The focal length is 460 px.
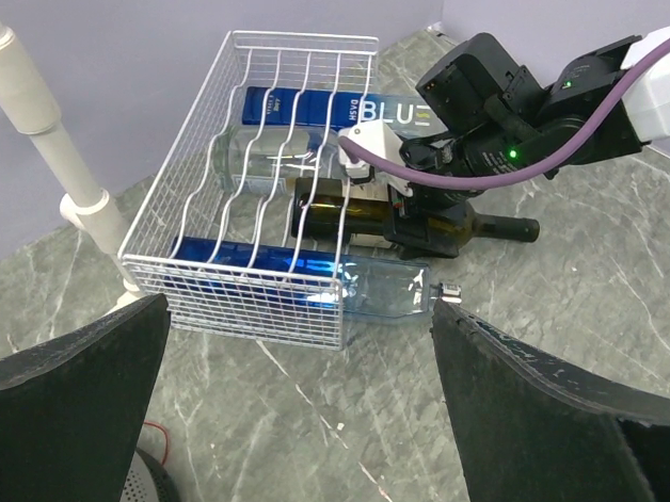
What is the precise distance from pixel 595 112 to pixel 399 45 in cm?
59.3

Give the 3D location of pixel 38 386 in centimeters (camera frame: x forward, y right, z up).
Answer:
(7.7, -5.2, -2.4)

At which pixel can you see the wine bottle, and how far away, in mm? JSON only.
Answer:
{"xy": [459, 228], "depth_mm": 486}

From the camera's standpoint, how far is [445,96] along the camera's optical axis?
1.236 ft

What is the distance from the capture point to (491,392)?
0.335ft

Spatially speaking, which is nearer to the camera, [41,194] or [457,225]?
[457,225]

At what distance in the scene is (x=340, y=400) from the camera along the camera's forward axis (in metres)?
0.472

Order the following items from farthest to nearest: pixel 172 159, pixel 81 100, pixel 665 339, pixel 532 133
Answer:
pixel 81 100
pixel 665 339
pixel 172 159
pixel 532 133

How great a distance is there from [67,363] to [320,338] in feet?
1.336

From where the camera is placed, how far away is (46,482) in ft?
0.262

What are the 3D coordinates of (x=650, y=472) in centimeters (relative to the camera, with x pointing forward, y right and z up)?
(5.7, 3.9, -2.7)

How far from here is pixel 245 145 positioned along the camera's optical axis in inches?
21.55

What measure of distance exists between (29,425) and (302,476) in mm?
402

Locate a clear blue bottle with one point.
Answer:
(389, 294)

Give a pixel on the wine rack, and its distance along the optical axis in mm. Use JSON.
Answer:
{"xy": [235, 300], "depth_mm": 449}

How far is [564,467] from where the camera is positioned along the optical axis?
2.87 inches

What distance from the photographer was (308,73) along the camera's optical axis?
65.6cm

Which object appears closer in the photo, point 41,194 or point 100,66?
point 100,66

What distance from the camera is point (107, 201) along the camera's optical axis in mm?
405

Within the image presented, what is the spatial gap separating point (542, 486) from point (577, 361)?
47.2cm
